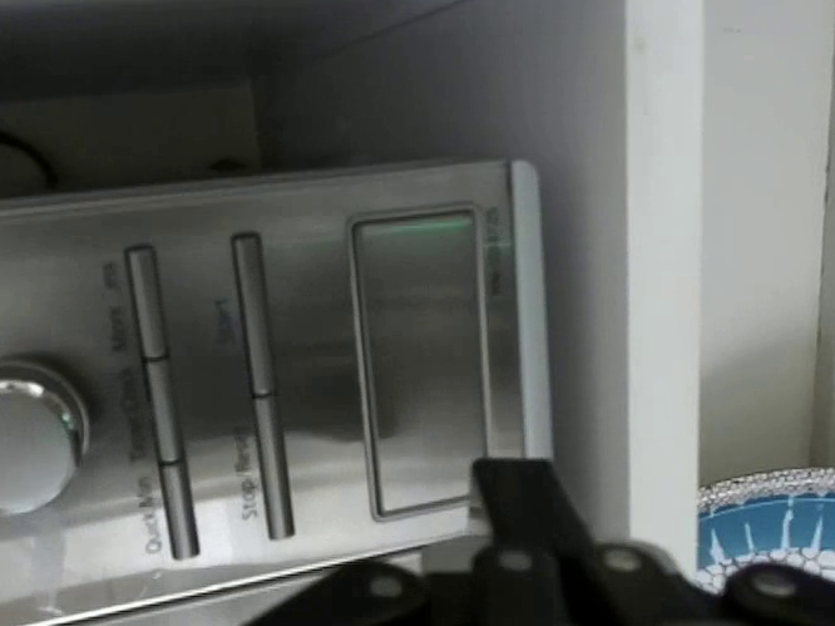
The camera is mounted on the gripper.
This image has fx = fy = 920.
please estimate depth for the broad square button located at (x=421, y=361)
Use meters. Depth: 0.207 meters.
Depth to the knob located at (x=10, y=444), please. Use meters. That's 0.170 meters.
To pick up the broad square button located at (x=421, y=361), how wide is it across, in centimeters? My estimate is 3.0 centimeters.
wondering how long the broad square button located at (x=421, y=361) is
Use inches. 2.6 inches or so.
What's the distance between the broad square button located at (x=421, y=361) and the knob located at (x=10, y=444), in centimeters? Best guess: 8.9 centimeters.
